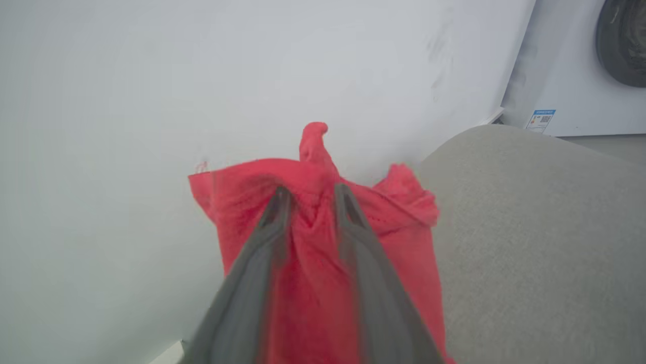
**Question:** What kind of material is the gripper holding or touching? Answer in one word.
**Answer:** Fabric

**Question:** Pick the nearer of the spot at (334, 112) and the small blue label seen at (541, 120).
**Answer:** The spot at (334, 112)

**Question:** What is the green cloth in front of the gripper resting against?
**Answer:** The cloth is red, not green.

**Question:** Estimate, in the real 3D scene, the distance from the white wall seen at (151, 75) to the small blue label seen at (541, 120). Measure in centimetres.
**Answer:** About 112.0 centimetres

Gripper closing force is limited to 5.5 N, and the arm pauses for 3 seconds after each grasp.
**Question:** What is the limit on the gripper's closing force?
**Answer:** 5.5 N

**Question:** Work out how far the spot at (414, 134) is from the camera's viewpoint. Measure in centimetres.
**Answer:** About 50.9 centimetres

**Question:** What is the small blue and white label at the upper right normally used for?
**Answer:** Showing product information

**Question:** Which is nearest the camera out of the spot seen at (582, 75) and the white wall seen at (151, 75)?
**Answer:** The white wall

